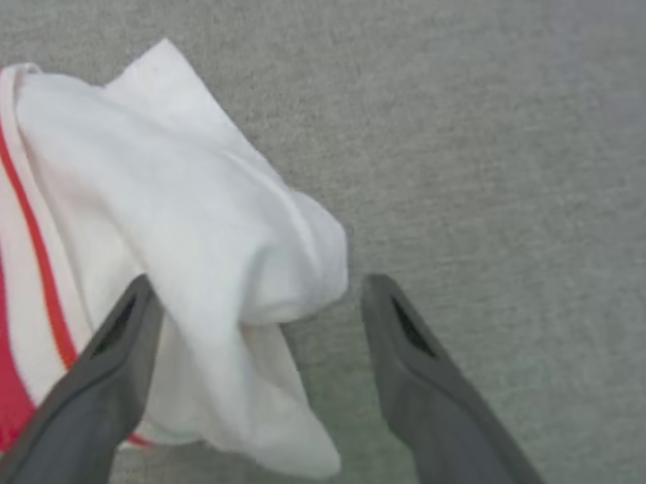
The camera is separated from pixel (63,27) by 16 centimetres.
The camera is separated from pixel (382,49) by 16 centimetres.
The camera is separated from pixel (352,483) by 12 centimetres.
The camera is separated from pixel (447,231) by 14 centimetres.
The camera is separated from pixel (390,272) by 14 centimetres.
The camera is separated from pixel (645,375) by 13 centimetres.
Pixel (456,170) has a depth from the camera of 15 centimetres.
